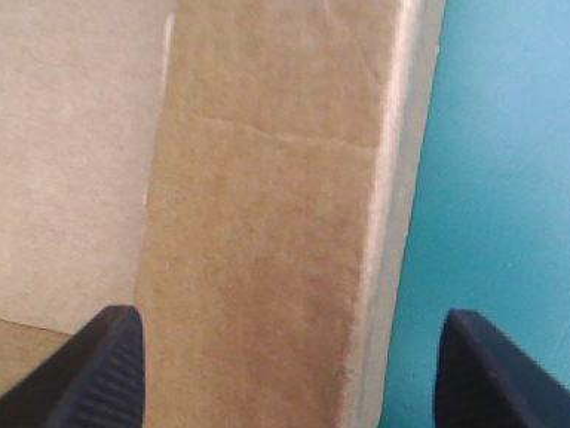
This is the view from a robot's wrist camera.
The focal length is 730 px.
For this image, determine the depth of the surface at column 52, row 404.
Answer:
~88 mm.
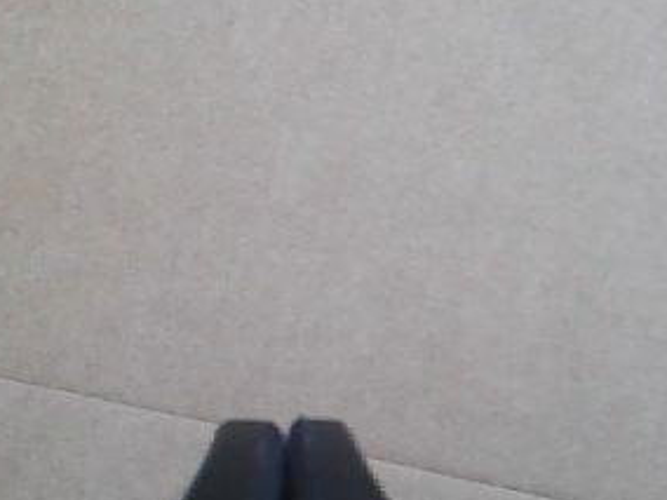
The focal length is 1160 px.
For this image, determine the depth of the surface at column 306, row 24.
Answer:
~278 mm.
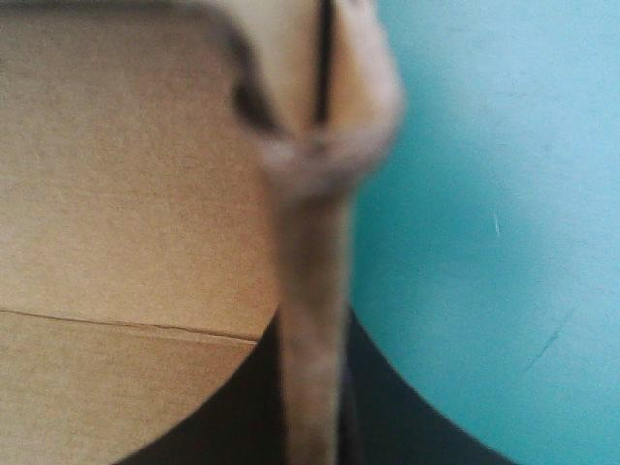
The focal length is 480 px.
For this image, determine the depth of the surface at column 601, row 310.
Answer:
~201 mm.
